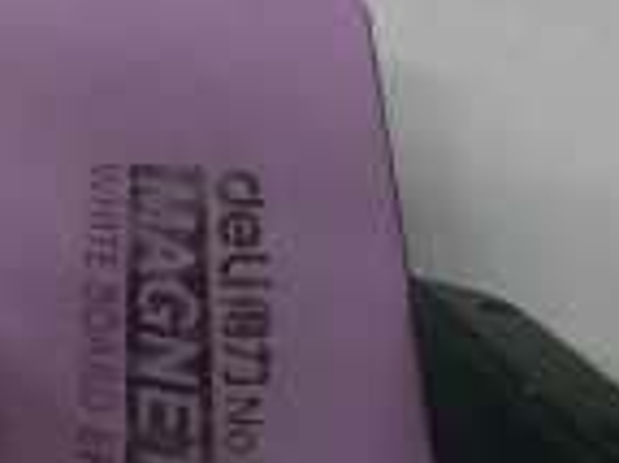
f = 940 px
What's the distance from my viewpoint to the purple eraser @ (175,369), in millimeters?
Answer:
82 millimeters
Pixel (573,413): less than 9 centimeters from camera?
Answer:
yep
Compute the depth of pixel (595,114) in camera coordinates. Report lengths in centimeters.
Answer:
15.1 centimeters
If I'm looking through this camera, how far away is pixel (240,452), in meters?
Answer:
0.080 meters
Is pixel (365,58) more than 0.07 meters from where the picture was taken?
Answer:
yep
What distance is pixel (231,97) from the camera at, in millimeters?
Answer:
98 millimeters
